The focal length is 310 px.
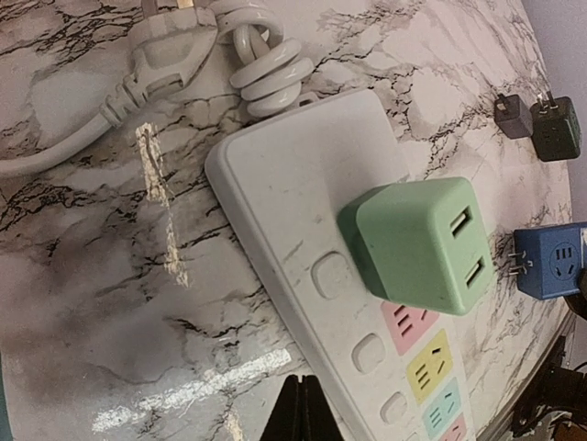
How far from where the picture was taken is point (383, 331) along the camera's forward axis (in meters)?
0.128

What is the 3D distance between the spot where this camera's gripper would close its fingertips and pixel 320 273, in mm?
41

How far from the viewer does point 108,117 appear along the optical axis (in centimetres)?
9.3

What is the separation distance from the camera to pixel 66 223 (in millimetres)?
95

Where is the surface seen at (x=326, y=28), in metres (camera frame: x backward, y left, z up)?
(-0.150, -0.015, 0.111)

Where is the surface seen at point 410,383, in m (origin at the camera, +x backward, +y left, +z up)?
(-0.138, -0.057, -0.080)

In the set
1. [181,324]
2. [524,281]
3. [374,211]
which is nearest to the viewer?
[374,211]

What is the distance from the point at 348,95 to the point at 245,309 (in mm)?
100

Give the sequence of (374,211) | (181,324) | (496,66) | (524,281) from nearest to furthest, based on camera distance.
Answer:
(374,211)
(181,324)
(524,281)
(496,66)

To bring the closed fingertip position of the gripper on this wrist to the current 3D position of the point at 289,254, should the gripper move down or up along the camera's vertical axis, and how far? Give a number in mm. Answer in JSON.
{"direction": "up", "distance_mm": 44}

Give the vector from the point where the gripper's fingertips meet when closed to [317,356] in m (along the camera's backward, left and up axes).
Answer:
(-0.024, -0.006, 0.001)

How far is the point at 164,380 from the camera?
0.112 m

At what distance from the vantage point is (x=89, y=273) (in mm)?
100

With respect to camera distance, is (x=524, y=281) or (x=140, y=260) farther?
(x=524, y=281)

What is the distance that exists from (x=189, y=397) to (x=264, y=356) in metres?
0.040

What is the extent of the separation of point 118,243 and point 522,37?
1.736 ft

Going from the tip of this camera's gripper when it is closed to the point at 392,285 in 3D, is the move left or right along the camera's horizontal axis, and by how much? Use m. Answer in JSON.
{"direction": "right", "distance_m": 0.031}

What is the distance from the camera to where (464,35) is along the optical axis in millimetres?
223

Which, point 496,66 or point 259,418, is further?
point 496,66

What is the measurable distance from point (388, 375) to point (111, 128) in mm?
161

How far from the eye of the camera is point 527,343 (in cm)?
29.0

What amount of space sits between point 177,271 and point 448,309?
3.93 inches

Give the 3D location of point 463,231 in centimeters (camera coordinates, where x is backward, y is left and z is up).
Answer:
(-8.2, -4.8, -0.2)

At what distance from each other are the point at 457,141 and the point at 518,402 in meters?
0.354

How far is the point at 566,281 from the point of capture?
196 millimetres

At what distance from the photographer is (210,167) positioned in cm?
10.6
